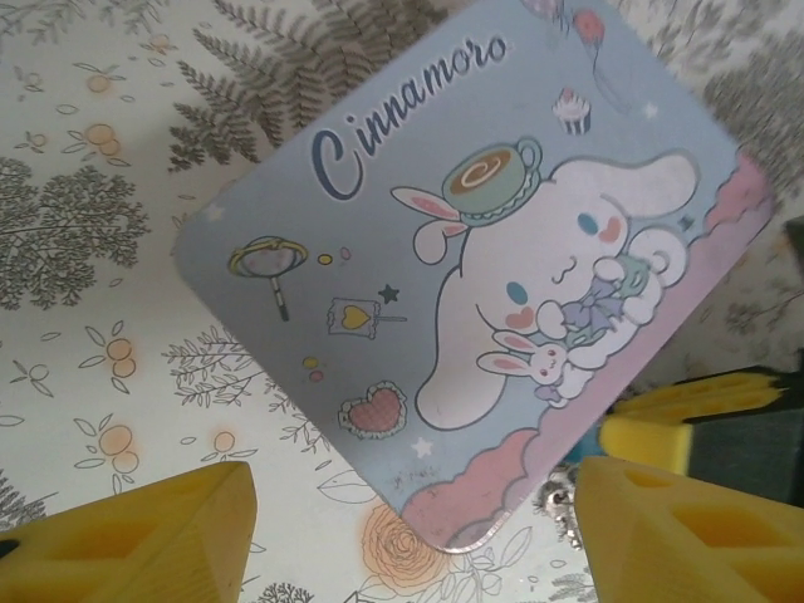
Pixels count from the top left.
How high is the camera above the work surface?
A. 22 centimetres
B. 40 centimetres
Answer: A. 22 centimetres
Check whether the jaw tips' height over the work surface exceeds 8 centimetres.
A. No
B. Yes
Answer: B. Yes
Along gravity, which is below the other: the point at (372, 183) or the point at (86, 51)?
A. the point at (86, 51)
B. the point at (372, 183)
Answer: A. the point at (86, 51)
